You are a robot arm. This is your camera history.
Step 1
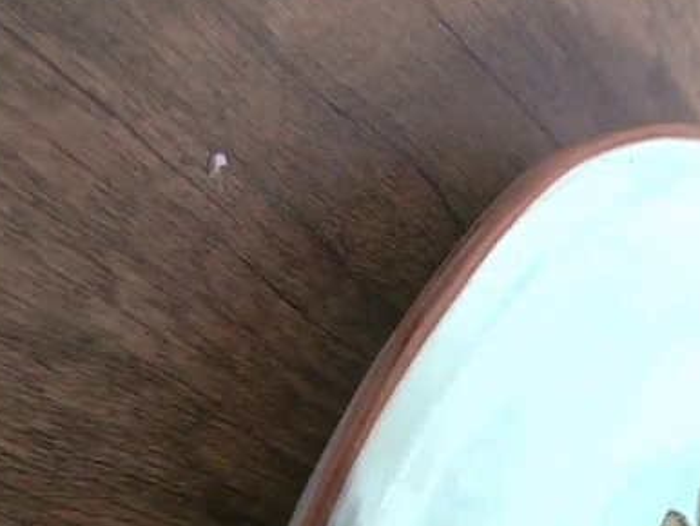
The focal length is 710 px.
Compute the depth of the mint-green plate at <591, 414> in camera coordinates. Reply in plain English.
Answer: 0.14 m.
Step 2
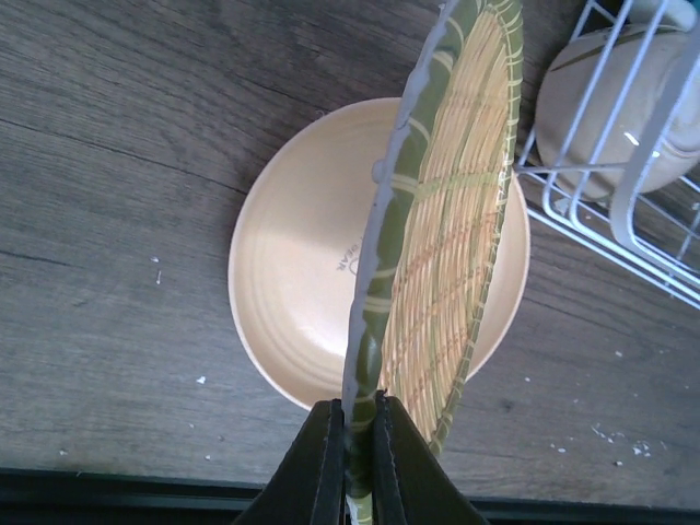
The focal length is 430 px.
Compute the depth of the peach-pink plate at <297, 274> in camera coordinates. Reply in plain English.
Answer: I'd say 0.26 m.
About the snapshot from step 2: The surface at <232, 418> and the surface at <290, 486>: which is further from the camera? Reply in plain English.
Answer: My answer is the surface at <232, 418>.
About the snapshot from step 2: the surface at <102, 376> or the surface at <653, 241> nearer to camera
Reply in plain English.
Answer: The surface at <102, 376> is in front.
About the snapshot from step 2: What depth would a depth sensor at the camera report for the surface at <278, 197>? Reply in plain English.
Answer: It's 0.24 m away.
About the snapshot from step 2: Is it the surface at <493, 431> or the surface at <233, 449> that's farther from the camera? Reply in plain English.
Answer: The surface at <493, 431> is farther.
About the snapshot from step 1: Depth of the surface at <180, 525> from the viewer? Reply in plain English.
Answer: The surface at <180, 525> sits about 0.09 m away.
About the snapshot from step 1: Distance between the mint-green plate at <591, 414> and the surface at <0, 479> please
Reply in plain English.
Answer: Approximately 0.11 m.
